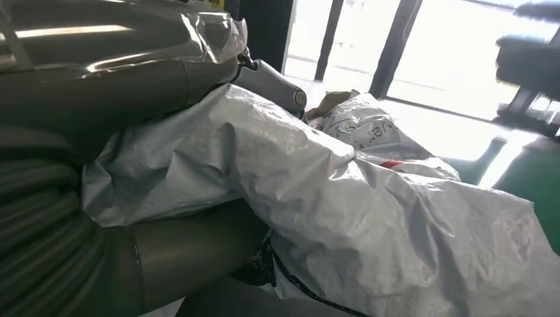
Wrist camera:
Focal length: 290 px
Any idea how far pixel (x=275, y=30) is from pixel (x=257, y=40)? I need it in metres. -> 0.021 m
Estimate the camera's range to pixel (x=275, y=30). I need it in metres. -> 0.265 m
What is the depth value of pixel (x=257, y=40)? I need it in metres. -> 0.273 m
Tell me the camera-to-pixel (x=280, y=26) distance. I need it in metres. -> 0.261 m
